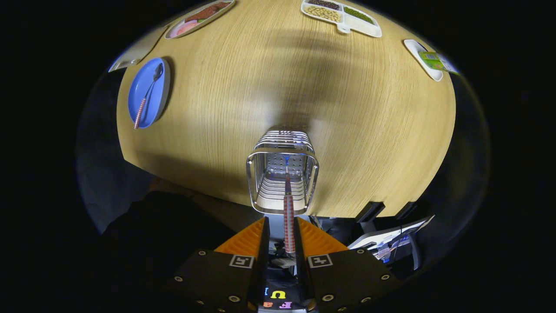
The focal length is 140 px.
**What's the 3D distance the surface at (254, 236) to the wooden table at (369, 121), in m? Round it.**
0.24 meters or so.

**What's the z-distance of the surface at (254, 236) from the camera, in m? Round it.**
It's 0.10 meters away.

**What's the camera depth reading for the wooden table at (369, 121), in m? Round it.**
Close to 0.19 meters.

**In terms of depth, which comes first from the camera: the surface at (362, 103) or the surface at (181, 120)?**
the surface at (362, 103)

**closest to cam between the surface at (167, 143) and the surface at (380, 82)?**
The nearer one is the surface at (380, 82).

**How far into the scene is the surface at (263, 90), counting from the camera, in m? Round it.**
The surface at (263, 90) sits about 0.19 meters away.

